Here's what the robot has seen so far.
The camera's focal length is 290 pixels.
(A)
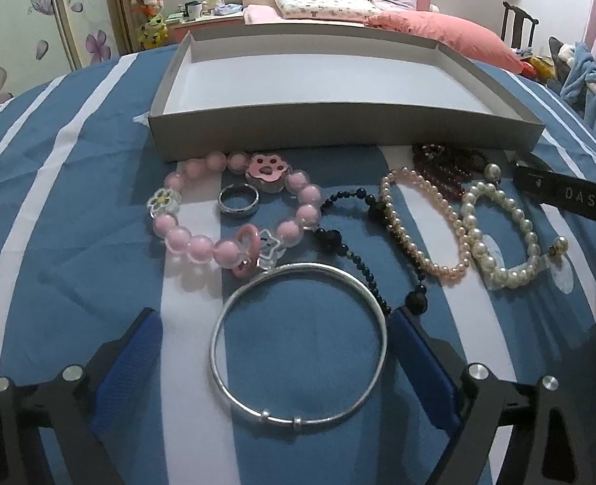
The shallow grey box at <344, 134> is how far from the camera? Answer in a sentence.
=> The shallow grey box at <344, 134> has a depth from the camera of 0.172m.
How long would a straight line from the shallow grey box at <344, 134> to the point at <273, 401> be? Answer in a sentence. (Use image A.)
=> Between the shallow grey box at <344, 134> and the point at <273, 401>, the distance is 0.151m.
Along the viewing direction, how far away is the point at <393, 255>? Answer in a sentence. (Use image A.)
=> From where the picture was taken, the point at <393, 255> is about 0.138m away.
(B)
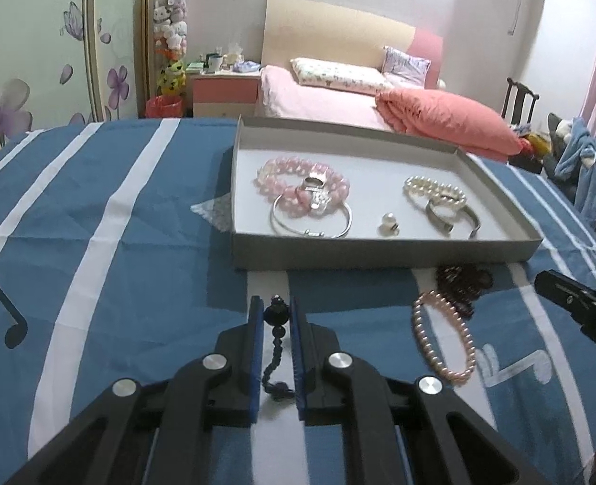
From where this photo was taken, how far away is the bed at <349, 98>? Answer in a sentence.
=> The scene depth at the bed at <349, 98> is 1.574m.
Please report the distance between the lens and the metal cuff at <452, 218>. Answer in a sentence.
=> From where the picture was taken, the metal cuff at <452, 218> is about 0.293m away.
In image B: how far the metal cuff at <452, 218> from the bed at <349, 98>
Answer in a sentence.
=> The straight-line distance between the metal cuff at <452, 218> and the bed at <349, 98> is 1.531m.
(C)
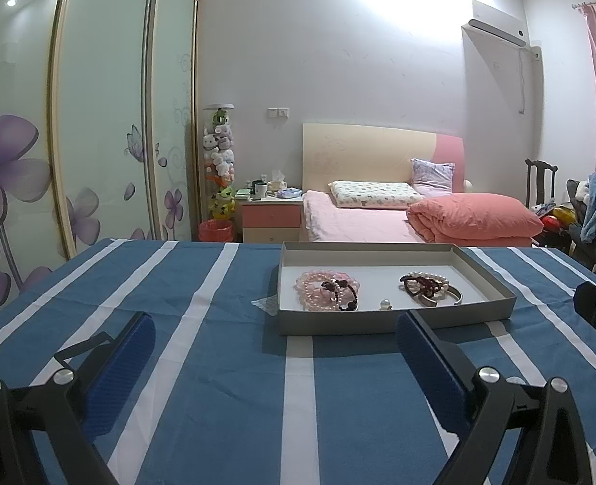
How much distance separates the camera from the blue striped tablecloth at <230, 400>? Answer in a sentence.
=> The depth of the blue striped tablecloth at <230, 400> is 0.226m.
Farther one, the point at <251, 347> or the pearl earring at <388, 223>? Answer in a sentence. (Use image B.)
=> Comparing how far the point at <251, 347> and the pearl earring at <388, 223> are from the camera, the farther is the pearl earring at <388, 223>.
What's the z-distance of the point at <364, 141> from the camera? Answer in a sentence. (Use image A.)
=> In camera coordinates, the point at <364, 141> has a depth of 0.179m.
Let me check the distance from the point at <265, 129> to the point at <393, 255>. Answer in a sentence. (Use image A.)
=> A string stretched from the point at <265, 129> to the point at <393, 255> would measure 0.098m.
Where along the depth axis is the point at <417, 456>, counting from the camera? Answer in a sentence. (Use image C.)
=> The range from the camera to the point at <417, 456> is 0.170m.
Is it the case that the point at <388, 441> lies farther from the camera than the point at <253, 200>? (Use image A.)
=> No.
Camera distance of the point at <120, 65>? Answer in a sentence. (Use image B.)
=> In camera coordinates, the point at <120, 65> has a depth of 1.285m.
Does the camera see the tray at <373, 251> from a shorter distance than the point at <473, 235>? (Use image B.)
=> Yes.
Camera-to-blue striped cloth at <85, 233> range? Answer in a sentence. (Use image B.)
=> Looking through the camera, the blue striped cloth at <85, 233> is about 0.197m away.
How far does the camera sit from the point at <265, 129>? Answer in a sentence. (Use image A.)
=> Seen from the camera, the point at <265, 129> lies at a depth of 0.159m.
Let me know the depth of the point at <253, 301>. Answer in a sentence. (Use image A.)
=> The camera is separated from the point at <253, 301> by 0.121m.
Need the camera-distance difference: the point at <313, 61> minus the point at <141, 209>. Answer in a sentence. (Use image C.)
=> With the point at <141, 209> set to zero depth, the point at <313, 61> sits at 0.625m.
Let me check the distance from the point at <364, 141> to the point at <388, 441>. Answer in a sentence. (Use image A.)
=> In the real scene, the point at <364, 141> and the point at <388, 441> are separated by 0.167m, point to point.
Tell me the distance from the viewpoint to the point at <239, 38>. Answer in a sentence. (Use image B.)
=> The camera is separated from the point at <239, 38> by 1.729m.
